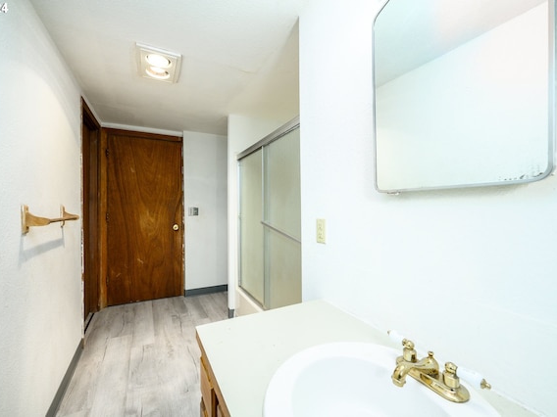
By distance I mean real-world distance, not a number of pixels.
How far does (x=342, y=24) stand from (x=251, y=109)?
5.16ft

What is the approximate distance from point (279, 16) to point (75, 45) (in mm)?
1243

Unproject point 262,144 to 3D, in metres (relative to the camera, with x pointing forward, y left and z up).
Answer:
(2.04, 0.14, 0.56)

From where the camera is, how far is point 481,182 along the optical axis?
0.54m

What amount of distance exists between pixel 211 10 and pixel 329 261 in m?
1.37

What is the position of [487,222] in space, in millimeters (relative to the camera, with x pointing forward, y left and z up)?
(530, -469, -32)

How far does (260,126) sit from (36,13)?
5.79ft

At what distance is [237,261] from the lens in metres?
2.62

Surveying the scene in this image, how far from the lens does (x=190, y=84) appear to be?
1.90 metres

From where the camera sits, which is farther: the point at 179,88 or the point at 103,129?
the point at 103,129

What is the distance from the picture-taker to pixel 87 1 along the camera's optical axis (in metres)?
1.11

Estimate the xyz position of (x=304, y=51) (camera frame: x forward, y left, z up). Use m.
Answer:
(1.20, -0.13, 0.81)

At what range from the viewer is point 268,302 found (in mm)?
2037

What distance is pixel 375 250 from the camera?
81cm

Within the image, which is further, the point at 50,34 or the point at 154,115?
the point at 154,115

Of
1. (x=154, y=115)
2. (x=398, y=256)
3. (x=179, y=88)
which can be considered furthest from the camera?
(x=154, y=115)

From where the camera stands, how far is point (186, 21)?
4.10 feet

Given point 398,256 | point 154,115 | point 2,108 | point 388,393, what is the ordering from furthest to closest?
point 154,115, point 2,108, point 398,256, point 388,393

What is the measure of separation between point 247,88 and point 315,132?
1182 millimetres

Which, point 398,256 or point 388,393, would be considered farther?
point 398,256

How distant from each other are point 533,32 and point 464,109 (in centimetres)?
16

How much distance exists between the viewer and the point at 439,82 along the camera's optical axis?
0.63 metres

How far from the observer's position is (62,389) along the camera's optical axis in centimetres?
143
